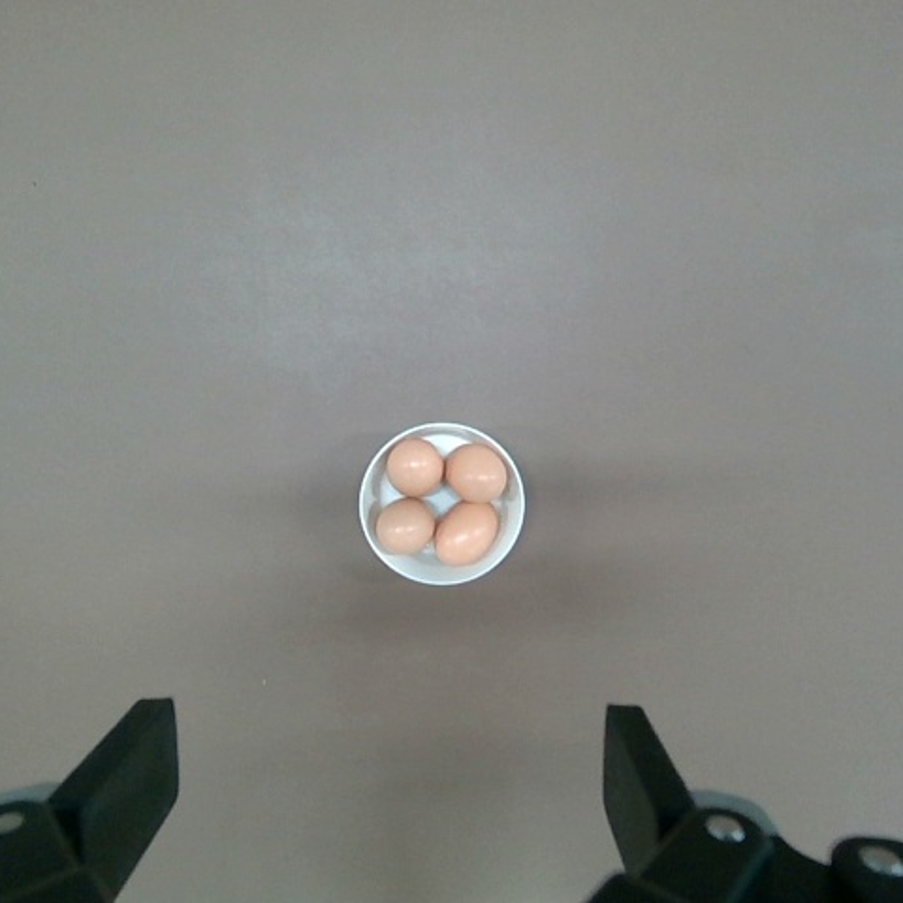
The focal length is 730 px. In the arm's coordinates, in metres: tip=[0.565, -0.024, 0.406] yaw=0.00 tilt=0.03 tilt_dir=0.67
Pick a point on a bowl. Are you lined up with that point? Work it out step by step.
Bowl: pixel (443, 503)
Where the gripper would land: (414, 488)
Gap right in the picture ≈ 0.020 m
Gap up in the picture ≈ -0.014 m
Picture right, in the arm's axes = (cos(yaw), sin(yaw)) = (cos(0.00), sin(0.00)) = (1.000, 0.000)
Picture up, in the arm's axes = (-sin(yaw), cos(yaw)) = (0.000, 1.000)
Move = gap right * picture right + gap up * picture up = 0.020 * (1.000, 0.000) + (-0.014) * (0.000, 1.000) = (0.020, -0.014) m
Goal = tip + move = (0.565, -0.024) + (0.020, -0.014) = (0.585, -0.038) m
Distance to move = sqrt(0.020^2 + (-0.014)^2) = 0.024 m
Lined up (within 0.02 m)? 0.024 >= 0.02, so no
